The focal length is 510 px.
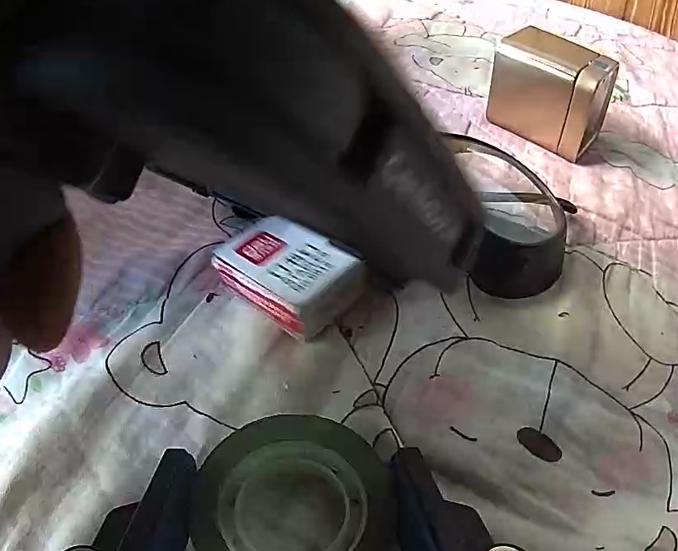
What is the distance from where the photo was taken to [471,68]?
292 millimetres

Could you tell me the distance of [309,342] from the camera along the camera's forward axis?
0.147 m

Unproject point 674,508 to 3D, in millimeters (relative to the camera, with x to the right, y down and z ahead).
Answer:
(95, 60, 109)

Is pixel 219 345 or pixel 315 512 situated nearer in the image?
pixel 315 512

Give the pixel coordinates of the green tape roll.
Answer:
(292,511)

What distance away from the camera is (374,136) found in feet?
0.174

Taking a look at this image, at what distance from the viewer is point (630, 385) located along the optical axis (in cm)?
13.7

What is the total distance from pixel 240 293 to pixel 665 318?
0.484 feet

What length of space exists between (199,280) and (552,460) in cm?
12.2

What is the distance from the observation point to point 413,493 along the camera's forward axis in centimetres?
9.6

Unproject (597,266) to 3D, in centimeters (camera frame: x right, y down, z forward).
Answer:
(9.6, -0.5, 17.2)

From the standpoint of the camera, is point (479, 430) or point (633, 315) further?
point (633, 315)

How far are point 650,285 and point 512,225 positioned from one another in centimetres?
6.1

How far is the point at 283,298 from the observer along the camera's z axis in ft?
0.458

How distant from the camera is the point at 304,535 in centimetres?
10.5

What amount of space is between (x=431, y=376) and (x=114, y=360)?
3.68 inches

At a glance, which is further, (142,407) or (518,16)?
(518,16)

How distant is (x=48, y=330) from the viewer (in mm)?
72
